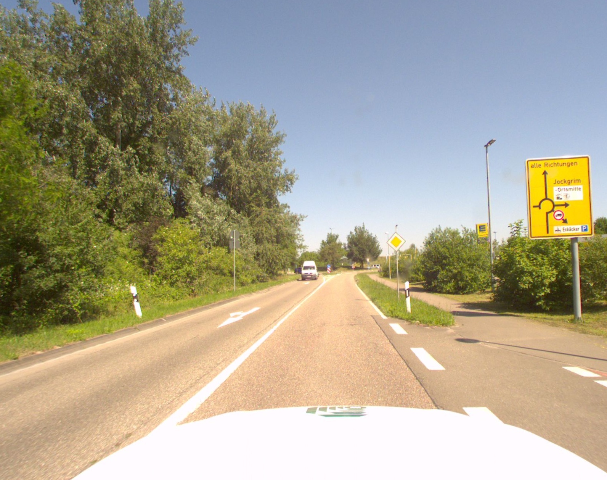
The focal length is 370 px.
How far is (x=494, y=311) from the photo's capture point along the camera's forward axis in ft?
37.2

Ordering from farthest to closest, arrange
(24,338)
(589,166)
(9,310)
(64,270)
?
(64,270) > (9,310) > (589,166) > (24,338)

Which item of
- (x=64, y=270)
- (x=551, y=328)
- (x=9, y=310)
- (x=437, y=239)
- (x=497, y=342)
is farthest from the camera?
(x=437, y=239)

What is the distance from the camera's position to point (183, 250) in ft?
69.6

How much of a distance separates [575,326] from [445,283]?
12.5m

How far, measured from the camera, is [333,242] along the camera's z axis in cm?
7707

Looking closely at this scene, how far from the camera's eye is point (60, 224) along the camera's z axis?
1126cm

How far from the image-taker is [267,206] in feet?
140

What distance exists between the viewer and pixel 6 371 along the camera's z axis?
5.92 meters

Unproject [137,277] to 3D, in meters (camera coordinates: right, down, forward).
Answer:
(-10.17, 2.38, 23.63)

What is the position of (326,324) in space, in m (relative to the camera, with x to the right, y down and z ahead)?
(0.62, 2.20, 9.54)

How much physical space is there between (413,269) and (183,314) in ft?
96.9

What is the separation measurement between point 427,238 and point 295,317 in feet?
47.8

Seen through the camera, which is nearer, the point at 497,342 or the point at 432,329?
the point at 497,342

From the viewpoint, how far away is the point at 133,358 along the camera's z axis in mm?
6502

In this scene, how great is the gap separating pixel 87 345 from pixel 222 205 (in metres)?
31.6

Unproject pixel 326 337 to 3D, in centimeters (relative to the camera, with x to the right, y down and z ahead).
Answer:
(52, 207, 781)

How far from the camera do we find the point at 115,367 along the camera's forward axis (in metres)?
6.07

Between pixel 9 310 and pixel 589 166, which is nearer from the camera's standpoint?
pixel 589 166

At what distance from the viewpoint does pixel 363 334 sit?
8010 millimetres

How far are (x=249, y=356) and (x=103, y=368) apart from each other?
2.25 metres

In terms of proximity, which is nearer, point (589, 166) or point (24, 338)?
point (24, 338)

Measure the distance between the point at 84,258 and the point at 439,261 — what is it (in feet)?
61.6
